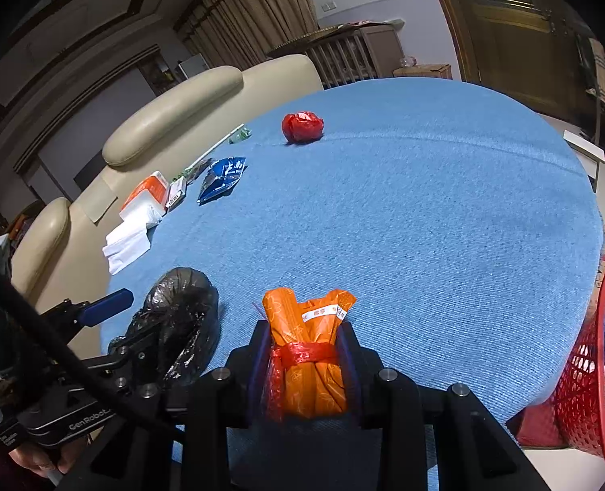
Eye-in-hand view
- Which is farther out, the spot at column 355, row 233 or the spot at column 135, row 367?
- the spot at column 355, row 233
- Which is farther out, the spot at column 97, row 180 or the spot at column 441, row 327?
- the spot at column 97, row 180
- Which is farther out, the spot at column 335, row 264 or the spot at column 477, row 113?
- the spot at column 477, row 113
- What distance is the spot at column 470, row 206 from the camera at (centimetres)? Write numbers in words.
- seventeen centimetres
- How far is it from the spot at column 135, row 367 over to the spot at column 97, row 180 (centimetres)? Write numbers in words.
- seventy-two centimetres
